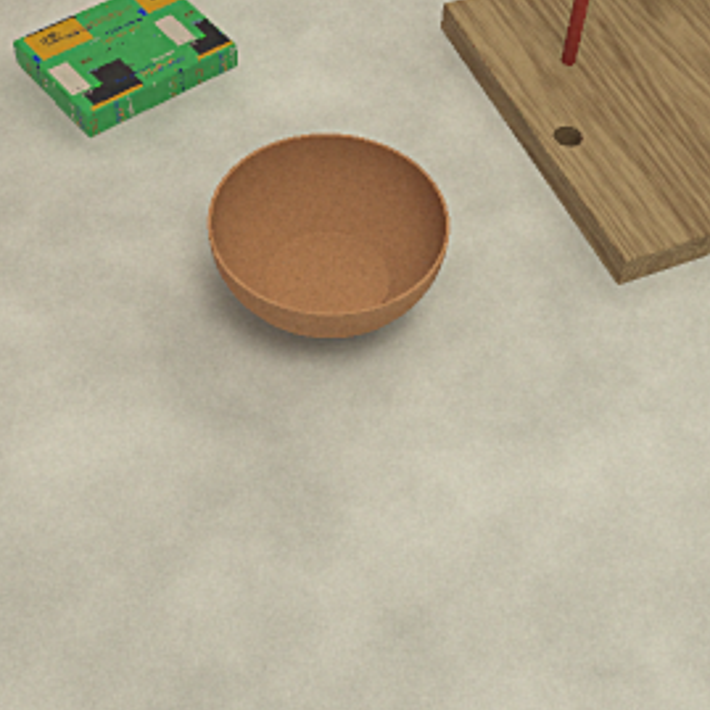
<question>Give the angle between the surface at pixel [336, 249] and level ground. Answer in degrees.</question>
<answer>0</answer>
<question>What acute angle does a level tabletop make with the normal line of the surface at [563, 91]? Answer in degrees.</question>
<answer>90</answer>
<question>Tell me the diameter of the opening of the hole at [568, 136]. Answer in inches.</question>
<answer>0.5</answer>
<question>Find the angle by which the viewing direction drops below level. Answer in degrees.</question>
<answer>55</answer>
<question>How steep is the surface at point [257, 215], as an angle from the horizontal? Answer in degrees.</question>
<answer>53</answer>
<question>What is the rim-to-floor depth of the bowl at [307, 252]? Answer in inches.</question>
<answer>1.3</answer>
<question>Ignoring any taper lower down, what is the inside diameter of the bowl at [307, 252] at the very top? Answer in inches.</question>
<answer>3.3</answer>
